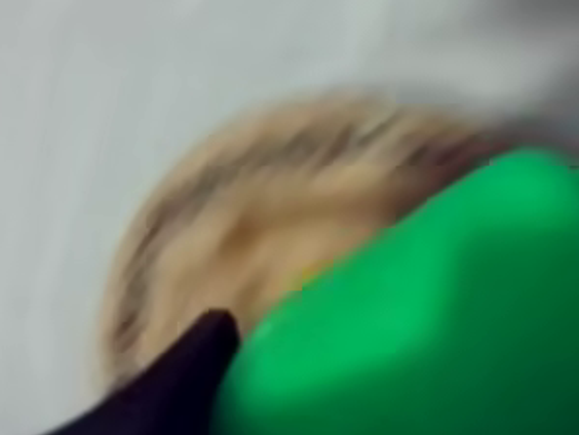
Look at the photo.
depth from camera for point x=201, y=295
a. 12.9 cm b. 40.5 cm c. 22.8 cm d. 71.9 cm
=> b
What is the depth value of point x=221, y=227?
a. 39.4 cm b. 83.0 cm
=> a
Please report the distance between the lens and point x=47, y=149.
a. 46.5 cm b. 25.0 cm c. 13.5 cm d. 86.5 cm
=> a
which one closer to camera, point x=412, y=178 or point x=26, y=102?
a. point x=412, y=178 b. point x=26, y=102
=> a
